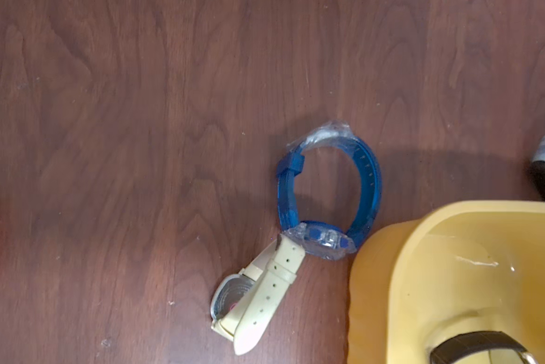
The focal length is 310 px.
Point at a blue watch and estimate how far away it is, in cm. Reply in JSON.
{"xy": [322, 238], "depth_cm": 18.4}
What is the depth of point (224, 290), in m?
0.204
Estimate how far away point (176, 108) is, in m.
0.201
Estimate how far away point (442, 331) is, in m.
0.232
